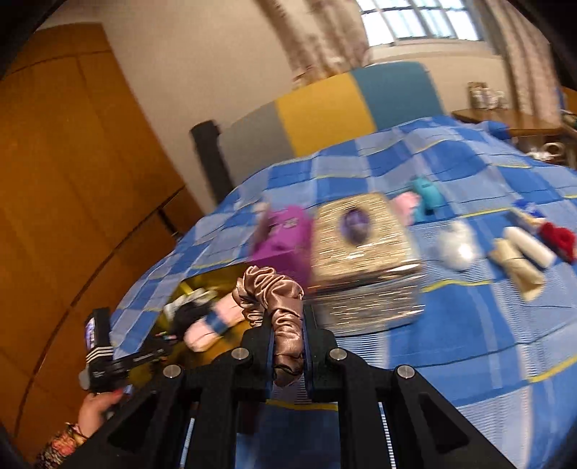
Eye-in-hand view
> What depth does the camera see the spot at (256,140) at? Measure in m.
0.976
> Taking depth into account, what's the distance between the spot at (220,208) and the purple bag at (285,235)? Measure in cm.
72.0
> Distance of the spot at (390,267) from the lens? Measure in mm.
186
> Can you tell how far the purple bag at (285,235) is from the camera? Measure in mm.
258
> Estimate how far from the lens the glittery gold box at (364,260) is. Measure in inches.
7.9
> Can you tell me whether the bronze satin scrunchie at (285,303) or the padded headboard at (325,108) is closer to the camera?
bronze satin scrunchie
